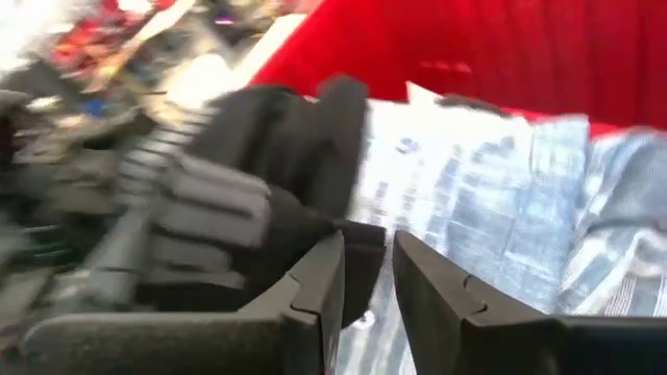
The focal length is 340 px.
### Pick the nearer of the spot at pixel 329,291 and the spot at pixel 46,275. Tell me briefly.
the spot at pixel 329,291

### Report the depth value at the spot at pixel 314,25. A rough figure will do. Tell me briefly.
Depth: 16 inches.

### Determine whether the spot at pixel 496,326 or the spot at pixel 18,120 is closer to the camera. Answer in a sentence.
It's the spot at pixel 496,326.

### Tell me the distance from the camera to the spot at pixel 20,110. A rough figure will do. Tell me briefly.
Looks like 8 inches.

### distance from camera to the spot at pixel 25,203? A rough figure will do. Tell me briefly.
Maybe 7 inches.

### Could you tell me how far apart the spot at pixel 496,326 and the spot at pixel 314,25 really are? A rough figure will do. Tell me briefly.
About 16 inches.

